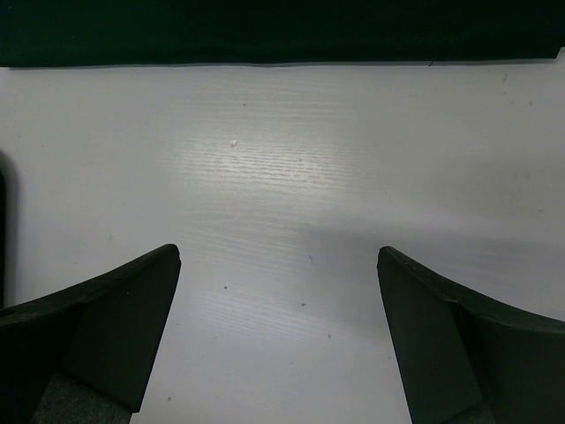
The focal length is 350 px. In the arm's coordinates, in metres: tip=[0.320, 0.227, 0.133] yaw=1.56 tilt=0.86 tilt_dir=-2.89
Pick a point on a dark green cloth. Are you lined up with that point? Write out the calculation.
Dark green cloth: at (44, 33)
Going straight down, the gripper lands at: (327, 228)
Offset right in the image ≈ -0.250 m
Offset up in the image ≈ 0.165 m
Image right, in the arm's axes = (cos(yaw), sin(yaw)) = (cos(1.56), sin(1.56)) = (0.011, 1.000)
Image up, in the arm's axes = (-sin(yaw), cos(yaw)) = (-1.000, 0.011)
Move = offset right · image right + offset up · image up = -0.250 · (0.011, 1.000) + 0.165 · (-1.000, 0.011) = (-0.168, -0.248) m
New position = tip + move = (0.320, 0.227) + (-0.168, -0.248) = (0.152, -0.021) m
Distance to move = √((-0.168)² + (-0.248)²) = 0.300 m
Lined up (within 0.02 m)? 0.300 ≥ 0.02, so no
